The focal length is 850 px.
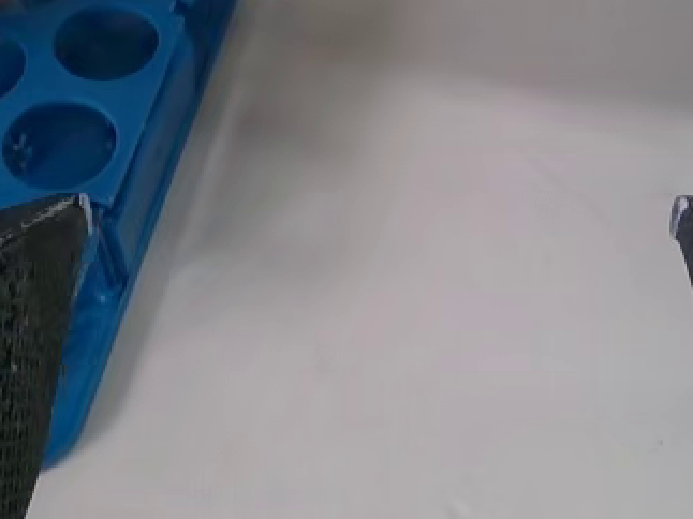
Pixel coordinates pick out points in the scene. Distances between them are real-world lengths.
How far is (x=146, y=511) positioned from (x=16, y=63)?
0.12m

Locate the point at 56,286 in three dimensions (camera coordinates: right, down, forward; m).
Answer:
(-0.031, 0.003, 0.090)

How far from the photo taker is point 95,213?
0.663 feet

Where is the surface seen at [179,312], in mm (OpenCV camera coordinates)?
(-46, 14, 236)

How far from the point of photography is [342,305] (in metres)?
0.24

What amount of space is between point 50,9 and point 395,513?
163mm

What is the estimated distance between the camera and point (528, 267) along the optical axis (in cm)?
25.5

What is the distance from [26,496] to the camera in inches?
3.22

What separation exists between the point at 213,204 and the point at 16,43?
72mm

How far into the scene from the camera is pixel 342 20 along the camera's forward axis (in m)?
0.29

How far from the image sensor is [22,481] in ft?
0.26

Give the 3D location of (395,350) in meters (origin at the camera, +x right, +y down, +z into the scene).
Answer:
(0.013, 0.024, 0.237)

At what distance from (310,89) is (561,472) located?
0.455ft

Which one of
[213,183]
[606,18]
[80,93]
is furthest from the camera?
[606,18]

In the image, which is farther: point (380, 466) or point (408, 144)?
point (408, 144)

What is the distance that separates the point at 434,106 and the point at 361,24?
1.66 inches

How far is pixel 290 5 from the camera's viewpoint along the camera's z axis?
0.30 meters

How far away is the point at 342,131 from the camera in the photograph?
0.27 m

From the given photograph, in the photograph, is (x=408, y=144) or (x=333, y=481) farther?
(x=408, y=144)

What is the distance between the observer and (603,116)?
286 mm

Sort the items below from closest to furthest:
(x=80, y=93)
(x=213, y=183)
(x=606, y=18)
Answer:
(x=80, y=93), (x=213, y=183), (x=606, y=18)

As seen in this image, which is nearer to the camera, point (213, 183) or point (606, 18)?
point (213, 183)
